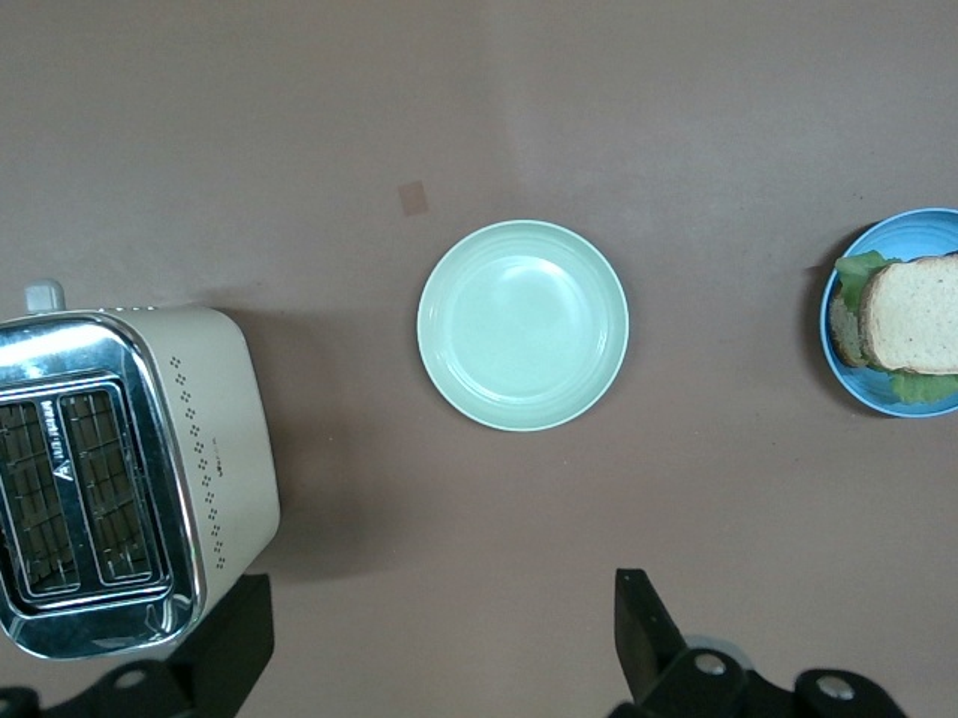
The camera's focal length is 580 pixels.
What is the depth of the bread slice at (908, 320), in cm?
51.0
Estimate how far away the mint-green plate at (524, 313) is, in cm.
55.0
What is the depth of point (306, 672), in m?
0.613
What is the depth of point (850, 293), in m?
0.539
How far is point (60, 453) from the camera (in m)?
0.399
